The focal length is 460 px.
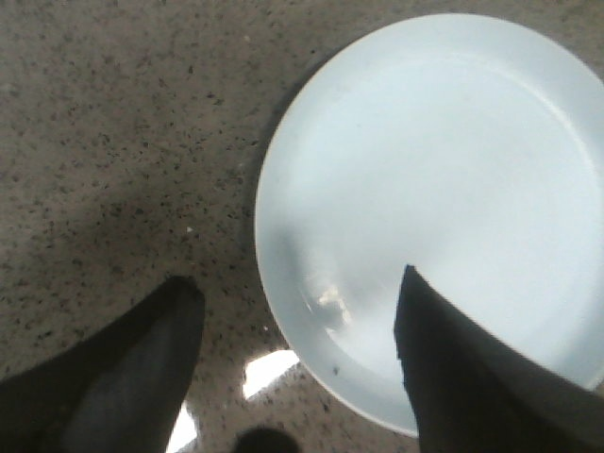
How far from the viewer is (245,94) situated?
0.204 metres

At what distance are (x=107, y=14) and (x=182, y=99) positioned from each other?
46mm

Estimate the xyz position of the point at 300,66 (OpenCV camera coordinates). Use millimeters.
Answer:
(-1, -63, 209)

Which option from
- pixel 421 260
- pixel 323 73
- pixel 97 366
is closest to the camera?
pixel 97 366

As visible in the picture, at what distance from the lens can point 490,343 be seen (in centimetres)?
8.5

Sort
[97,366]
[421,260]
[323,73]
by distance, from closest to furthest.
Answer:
[97,366] → [323,73] → [421,260]

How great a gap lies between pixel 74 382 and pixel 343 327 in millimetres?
141

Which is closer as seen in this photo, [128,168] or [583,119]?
[128,168]

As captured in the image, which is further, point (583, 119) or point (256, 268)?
point (583, 119)

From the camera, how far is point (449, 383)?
0.297 ft

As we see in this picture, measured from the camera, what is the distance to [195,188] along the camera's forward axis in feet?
0.649

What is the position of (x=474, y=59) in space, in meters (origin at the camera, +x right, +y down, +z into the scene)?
(0.079, -0.067, 0.214)

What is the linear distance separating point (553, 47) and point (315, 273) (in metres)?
0.148

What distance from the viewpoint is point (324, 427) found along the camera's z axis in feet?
0.654

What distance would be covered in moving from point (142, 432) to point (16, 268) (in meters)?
0.128

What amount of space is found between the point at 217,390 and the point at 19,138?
130mm

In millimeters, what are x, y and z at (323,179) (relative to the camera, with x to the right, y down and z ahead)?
(9, -11, 202)

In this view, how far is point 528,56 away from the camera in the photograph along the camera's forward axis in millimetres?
214

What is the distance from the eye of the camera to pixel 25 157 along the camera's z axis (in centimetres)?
18.7

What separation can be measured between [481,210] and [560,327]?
65mm

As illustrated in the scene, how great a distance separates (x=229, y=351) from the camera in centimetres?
19.5

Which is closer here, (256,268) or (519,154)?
(256,268)

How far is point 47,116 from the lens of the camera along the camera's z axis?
18.9cm
